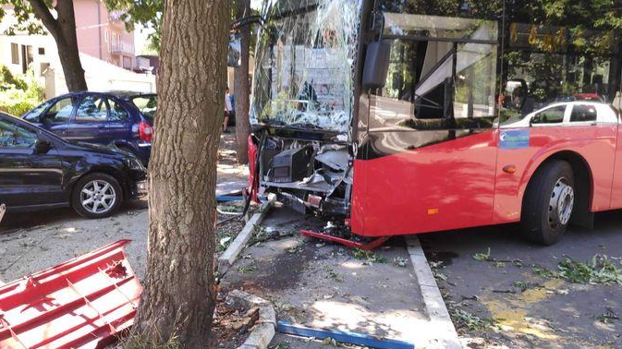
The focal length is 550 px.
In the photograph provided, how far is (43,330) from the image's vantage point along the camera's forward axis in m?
3.54

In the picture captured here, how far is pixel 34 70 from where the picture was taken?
31161 millimetres

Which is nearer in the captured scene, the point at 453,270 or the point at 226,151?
the point at 453,270

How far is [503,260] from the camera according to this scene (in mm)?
6337

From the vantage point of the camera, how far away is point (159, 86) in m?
3.35

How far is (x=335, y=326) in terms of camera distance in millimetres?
4281

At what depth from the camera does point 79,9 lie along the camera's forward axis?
45687mm

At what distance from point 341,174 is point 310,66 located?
1.29 m

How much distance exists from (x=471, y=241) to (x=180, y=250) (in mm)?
4606

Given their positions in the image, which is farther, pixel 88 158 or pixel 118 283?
pixel 88 158

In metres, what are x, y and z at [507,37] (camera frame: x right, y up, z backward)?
(2.17, 1.51, -6.08)

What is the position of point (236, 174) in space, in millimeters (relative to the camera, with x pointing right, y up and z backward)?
(-1548, -9, -11383)

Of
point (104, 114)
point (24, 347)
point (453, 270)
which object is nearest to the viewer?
point (24, 347)

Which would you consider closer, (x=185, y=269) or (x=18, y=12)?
(x=185, y=269)

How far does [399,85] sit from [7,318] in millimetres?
3919

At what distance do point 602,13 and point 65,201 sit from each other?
7190 mm

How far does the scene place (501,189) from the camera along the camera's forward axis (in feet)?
20.5

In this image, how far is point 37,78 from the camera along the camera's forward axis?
30188mm

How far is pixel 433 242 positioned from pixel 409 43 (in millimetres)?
2668

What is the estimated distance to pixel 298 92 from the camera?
6.53 metres

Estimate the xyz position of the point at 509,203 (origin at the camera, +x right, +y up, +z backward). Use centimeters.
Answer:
(230, -34, -640)

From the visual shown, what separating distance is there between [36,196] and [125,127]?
315cm

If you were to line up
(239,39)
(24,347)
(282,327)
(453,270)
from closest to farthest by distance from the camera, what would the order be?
1. (24,347)
2. (282,327)
3. (453,270)
4. (239,39)
